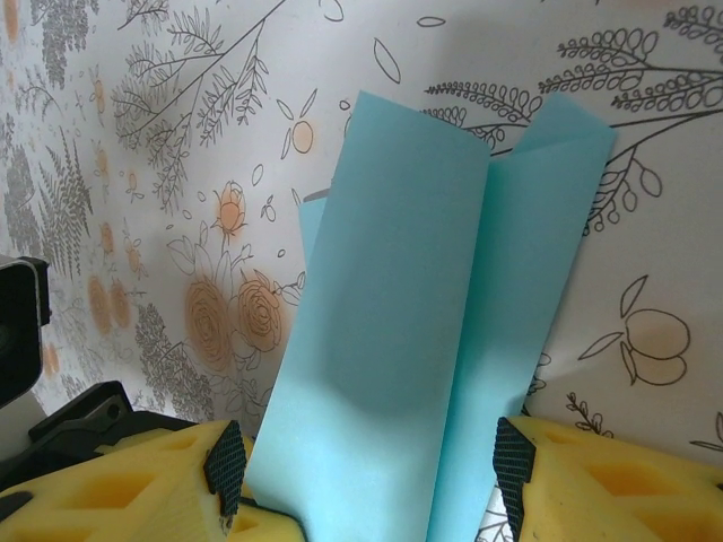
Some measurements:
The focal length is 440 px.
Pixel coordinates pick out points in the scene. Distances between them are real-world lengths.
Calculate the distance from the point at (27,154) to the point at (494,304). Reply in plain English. The distance of the point at (27,154) from the point at (494,304) is about 0.421 meters.
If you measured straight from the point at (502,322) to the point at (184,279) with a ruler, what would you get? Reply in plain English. Measured in 3D, the distance from the point at (502,322) to the point at (184,279) is 0.150 meters.
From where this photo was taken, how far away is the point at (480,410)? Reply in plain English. The camera sees the point at (480,410) at a depth of 0.097 meters.
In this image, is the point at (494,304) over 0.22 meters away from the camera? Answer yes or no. no
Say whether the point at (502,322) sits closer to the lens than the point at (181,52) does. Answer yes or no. yes
